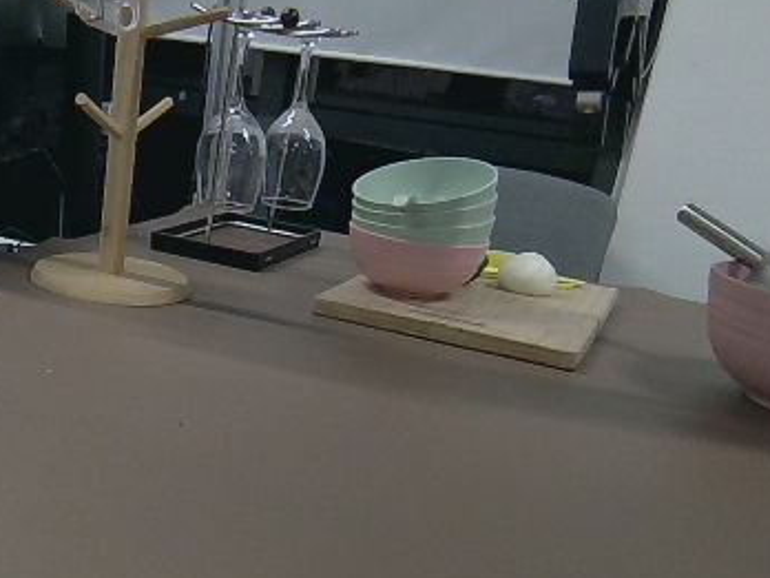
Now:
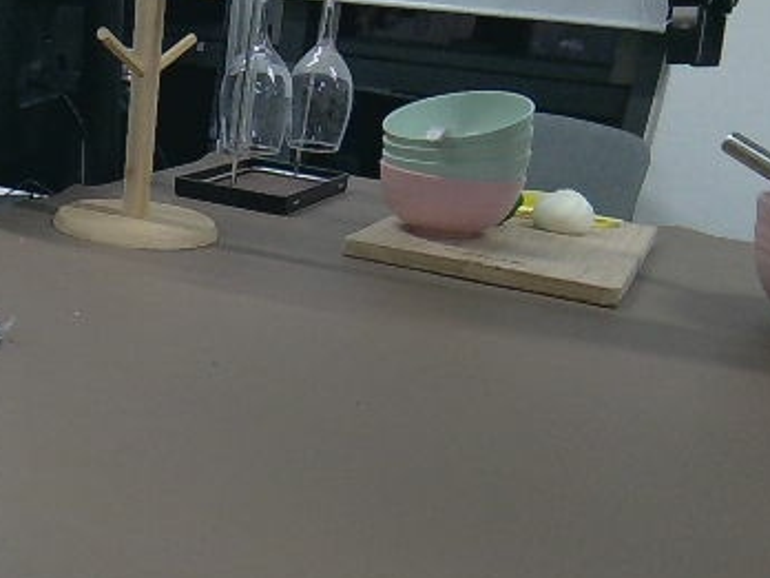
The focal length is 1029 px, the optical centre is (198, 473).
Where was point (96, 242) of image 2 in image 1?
[71, 297]
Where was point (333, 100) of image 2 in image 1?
[305, 161]
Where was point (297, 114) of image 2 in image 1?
[271, 172]
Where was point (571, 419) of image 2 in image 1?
[525, 484]
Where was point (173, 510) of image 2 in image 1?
[134, 574]
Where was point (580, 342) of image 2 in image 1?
[538, 405]
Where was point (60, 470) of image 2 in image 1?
[25, 532]
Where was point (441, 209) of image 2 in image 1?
[407, 271]
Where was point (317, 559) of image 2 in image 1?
out of view
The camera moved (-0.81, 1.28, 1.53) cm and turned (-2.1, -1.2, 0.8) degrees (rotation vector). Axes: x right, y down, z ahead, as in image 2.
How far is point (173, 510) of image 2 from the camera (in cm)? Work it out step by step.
Match in image 1: (134, 574)
Lens distortion: small
With the camera's turn undone = (134, 574) rotated by (2.1, 1.2, -0.8) degrees = (157, 537)
Disparity in y = 537 − 510 = 27 px
Pixels from centre = 537 − 473 = 64 px
Depth = (focal length × move down − pixels from centre × move ahead) / disparity = (1029 × 1.28 − 64 × 1.53) / 27 = (1317.12 − 97.92) / 27 = 1219.2 / 27 = 45.2 cm
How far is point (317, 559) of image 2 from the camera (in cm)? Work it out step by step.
Match in image 1: out of view, so can't triangulate
Depth ≈ 42.4 cm
